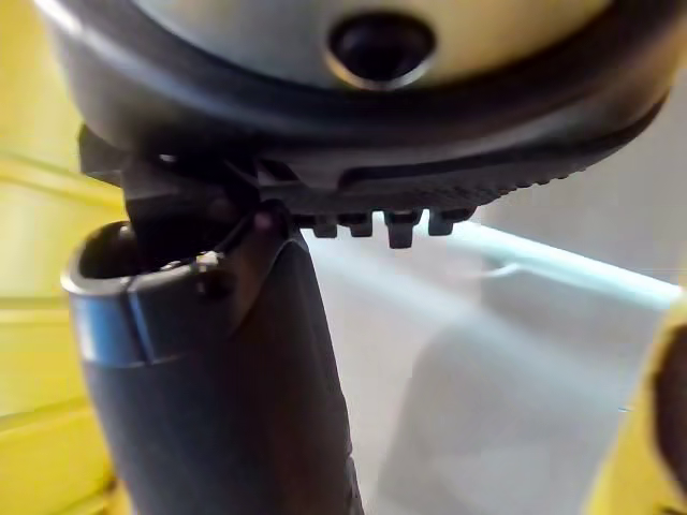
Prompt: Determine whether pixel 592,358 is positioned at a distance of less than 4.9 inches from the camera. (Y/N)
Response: N

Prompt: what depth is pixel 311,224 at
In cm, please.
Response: I'd say 10.2 centimetres.

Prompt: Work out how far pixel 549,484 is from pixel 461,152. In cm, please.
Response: They're about 23.8 centimetres apart.

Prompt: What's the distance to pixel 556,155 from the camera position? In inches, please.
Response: I'd say 2.6 inches.

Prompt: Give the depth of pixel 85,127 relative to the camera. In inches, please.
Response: Roughly 2.6 inches.

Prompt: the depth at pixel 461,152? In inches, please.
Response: Maybe 2.4 inches.

